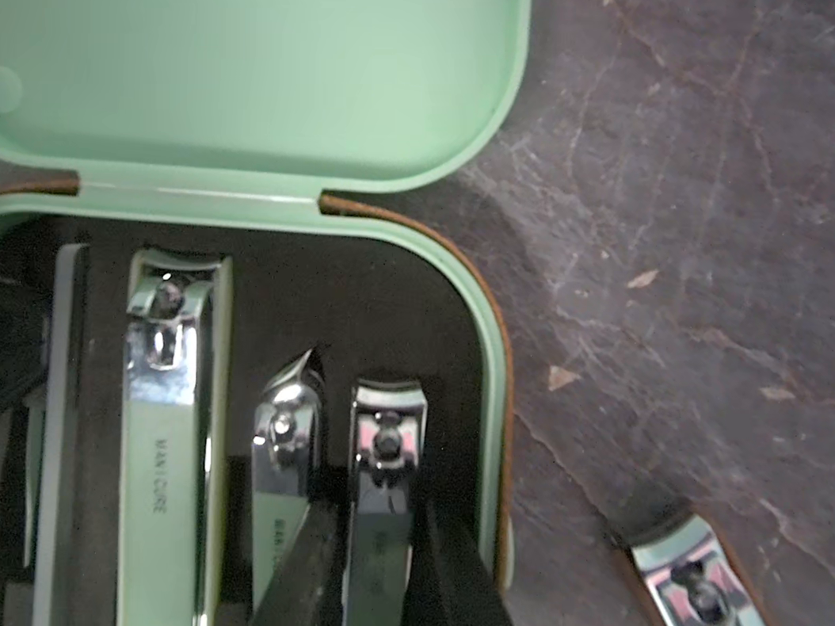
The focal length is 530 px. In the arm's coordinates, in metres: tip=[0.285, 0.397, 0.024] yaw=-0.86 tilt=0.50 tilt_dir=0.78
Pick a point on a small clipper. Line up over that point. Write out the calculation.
Small clipper: at (381, 439)
Going straight down, the gripper lands at: (387, 542)
Error right in the picture ≈ -0.001 m
Error up in the picture ≈ 0.018 m
Picture right, in the arm's axes = (cos(yaw), sin(yaw)) = (cos(-0.86), sin(-0.86)) = (0.652, -0.758)
Picture up, in the arm's axes = (-sin(yaw), cos(yaw)) = (0.758, 0.652)
Move = error right × picture right + error up × picture up = -0.001 × (0.652, -0.758) + 0.018 × (0.758, 0.652) = (0.013, 0.012) m
Goal = tip + move = (0.285, 0.397) + (0.013, 0.012) = (0.298, 0.409) m
Length of the move = √(0.013² + 0.012²) = 0.018 m
Lined up already (within 0.02 m)? 0.018 < 0.02, so yes
